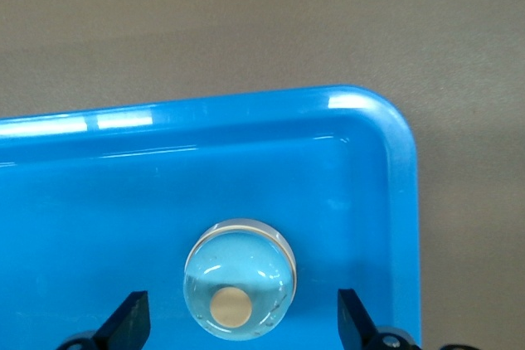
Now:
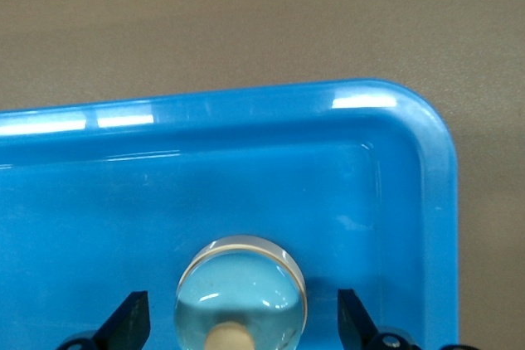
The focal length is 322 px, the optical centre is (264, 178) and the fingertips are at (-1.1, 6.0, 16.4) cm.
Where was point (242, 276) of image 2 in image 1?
[241, 251]
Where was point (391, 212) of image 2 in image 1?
[366, 197]
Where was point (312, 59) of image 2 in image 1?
[298, 66]
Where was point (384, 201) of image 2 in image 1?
[360, 187]
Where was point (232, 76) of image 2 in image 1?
[230, 82]
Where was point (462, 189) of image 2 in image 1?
[426, 176]
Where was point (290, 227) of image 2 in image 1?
[282, 211]
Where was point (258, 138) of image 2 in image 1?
[253, 135]
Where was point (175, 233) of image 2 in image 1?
[180, 218]
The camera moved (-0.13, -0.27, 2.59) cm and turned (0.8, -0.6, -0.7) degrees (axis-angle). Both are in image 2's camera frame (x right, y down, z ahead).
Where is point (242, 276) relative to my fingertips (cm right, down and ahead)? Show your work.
Same point in image 1: (241, 251)
Lens distortion: small
Corrected for the turn = (241, 251) rotated by (-0.8, 0.6, 0.7) degrees = (243, 255)
Shift in y = 255 - 276 = -21 px
Pixels from centre = 255 - 178 = 77 px
Depth = (focal length * move down - pixels from centre * move ahead) / shift = (322 * (-0.27) - 77 * 2.59) / (-21) = (-86.94 - 199.43) / (-21) = -286.37 / (-21) = 13.6 cm
Right of the camera = (x - centre x) * depth / focal length = (242 - 264) * 13.6 / 322 = -0.9 cm
Down from the camera = (y - centre y) * depth / focal length = (276 - 178) * 13.6 / 322 = 4.1 cm
Offset = (right, down, depth) - fingertips = (-0.9, 4.1, 13.6) - (-1.1, 6.0, 16.4) = (0.2, -1.9, -2.8) cm
Would closing now pinch that exact spot? no
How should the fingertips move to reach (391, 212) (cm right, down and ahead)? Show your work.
Same point in image 1: (366, 197)
Lens distortion: small
Corrected for the turn = (366, 197) rotated by (-0.8, 0.6, 0.7) degrees = (370, 203)
Shift in x = 370 - 391 = -21 px
Pixels from centre = 370 - 264 = 106 px
Depth = (focal length * move right - pixels from centre * move ahead) / shift = (322 * (-0.13) - 106 * 2.59) / (-21) = (-41.86 - 274.54) / (-21) = -316.4 / (-21) = 15.1 cm
Right of the camera = (x - centre x) * depth / focal length = (391 - 264) * 15.1 / 322 = 6.0 cm
Down from the camera = (y - centre y) * depth / focal length = (212 - 178) * 15.1 / 322 = 1.6 cm
Offset = (right, down, depth) - fingertips = (6.0, 1.6, 15.1) - (-1.1, 6.0, 16.4) = (7.1, -4.4, -1.3) cm
Would closing now pinch that exact spot? no
